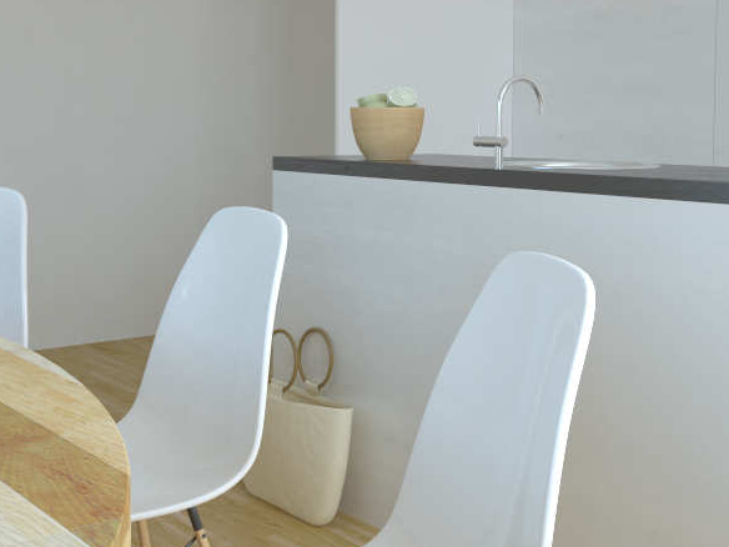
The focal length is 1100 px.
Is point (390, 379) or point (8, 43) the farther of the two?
point (8, 43)

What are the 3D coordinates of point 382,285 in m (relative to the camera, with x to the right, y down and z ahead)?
(0.05, 0.03, 2.83)

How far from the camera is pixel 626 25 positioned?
14.3 feet

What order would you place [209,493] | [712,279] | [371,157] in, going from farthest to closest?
1. [371,157]
2. [712,279]
3. [209,493]

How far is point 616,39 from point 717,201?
8.53 feet

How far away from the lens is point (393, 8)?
4.48 m

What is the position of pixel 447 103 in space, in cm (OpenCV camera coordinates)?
(36, -73, 471)

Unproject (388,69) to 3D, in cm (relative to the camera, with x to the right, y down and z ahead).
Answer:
(10, -84, 450)

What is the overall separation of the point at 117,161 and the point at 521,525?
4382 millimetres

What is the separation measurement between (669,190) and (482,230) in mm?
544

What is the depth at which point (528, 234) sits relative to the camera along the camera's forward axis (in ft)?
7.83

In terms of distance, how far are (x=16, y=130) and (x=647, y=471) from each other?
145 inches

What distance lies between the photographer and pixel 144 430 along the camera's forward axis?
2076 mm

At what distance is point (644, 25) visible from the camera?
4.29 meters

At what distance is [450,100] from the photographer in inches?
186

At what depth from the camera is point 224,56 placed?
18.3 feet

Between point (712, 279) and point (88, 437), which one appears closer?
point (88, 437)

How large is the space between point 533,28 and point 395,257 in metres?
2.36

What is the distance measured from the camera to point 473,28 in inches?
187

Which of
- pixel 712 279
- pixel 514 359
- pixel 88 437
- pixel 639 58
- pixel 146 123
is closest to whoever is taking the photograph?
pixel 88 437

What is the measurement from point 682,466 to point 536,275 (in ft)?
3.17

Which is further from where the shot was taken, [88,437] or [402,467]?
[402,467]

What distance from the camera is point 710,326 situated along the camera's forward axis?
2019 millimetres
